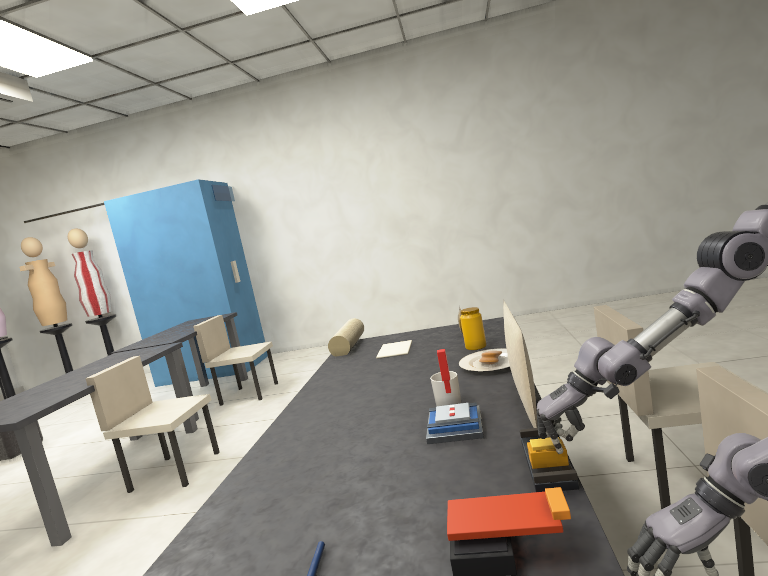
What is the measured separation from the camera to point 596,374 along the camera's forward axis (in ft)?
3.20

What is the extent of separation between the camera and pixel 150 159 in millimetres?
5892

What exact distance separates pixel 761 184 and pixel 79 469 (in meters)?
6.98

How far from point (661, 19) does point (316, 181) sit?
4.09 m

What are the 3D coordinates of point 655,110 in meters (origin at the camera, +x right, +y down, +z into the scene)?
(2.920, -1.909, 4.961)

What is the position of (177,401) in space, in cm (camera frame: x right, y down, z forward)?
(-146.5, 80.5, 327.3)

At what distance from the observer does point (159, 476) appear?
3154mm

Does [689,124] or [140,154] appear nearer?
[689,124]

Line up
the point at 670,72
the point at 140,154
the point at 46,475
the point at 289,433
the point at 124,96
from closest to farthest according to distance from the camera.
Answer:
the point at 289,433 → the point at 46,475 → the point at 670,72 → the point at 124,96 → the point at 140,154

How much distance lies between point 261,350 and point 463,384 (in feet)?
10.20

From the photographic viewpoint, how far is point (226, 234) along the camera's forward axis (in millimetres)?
5464

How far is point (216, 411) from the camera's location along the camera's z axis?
13.944 feet

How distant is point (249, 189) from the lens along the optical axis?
18.917 feet

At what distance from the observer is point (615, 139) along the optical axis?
5065mm

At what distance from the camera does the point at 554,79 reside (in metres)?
5.05

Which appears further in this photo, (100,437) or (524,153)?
(524,153)

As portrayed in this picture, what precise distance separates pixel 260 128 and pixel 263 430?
370.8 cm

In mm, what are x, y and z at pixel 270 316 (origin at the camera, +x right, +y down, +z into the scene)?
(-1478, 371, 6006)

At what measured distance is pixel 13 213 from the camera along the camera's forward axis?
6310 mm

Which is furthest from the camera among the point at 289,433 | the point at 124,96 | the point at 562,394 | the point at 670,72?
the point at 124,96

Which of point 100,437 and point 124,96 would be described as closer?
point 100,437

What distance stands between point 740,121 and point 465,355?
4.88 m

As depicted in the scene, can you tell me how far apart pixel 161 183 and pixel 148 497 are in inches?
167.70
